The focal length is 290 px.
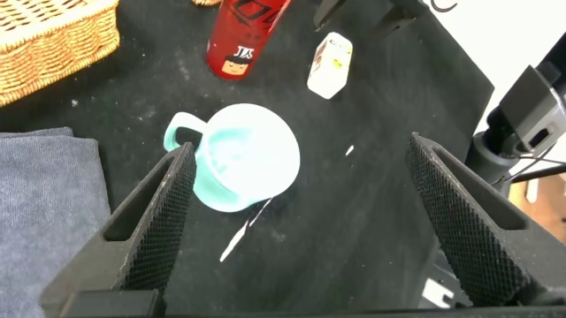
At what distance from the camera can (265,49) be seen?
392mm

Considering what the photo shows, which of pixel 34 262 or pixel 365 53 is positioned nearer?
pixel 34 262

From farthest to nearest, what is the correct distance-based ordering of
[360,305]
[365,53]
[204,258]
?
[365,53] → [360,305] → [204,258]

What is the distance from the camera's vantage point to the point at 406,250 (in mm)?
384

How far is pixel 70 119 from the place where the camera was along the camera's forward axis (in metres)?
0.256

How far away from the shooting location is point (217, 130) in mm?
214

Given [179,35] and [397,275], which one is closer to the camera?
[179,35]

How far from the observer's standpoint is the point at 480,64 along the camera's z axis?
2.302 ft

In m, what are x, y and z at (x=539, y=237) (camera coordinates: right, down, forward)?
(0.067, 0.020, 0.073)

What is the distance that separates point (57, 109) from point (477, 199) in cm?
31.3

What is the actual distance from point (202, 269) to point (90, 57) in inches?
9.05

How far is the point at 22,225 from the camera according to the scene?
202mm

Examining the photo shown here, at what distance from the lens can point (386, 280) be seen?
0.352m

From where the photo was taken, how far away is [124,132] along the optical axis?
0.896ft

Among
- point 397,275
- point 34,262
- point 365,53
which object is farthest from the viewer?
point 365,53

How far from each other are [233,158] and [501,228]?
0.169m

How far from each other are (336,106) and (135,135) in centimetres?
26.9

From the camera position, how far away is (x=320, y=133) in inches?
15.16

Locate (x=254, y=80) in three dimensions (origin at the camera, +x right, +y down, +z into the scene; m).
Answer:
(-0.030, -0.099, 0.365)

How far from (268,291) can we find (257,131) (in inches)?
6.44

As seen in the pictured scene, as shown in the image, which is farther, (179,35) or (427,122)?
(427,122)

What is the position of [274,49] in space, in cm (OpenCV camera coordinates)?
(-0.4, -15.1, 39.9)

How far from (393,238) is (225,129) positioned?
286 millimetres
